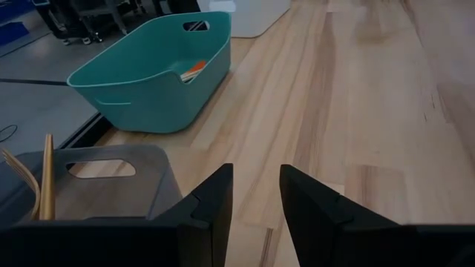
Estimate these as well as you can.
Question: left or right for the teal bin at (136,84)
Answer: Left

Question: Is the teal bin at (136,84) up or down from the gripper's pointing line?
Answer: Up

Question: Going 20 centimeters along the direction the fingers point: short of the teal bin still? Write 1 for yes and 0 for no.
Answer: 0

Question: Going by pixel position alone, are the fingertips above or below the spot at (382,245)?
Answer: Above

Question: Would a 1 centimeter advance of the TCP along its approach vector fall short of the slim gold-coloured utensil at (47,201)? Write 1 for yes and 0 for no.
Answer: 1

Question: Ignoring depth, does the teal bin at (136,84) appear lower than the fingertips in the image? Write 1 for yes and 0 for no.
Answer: 0

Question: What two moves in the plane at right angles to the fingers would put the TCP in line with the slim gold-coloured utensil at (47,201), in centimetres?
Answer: Left by 12.7 centimeters / down by 3.1 centimeters

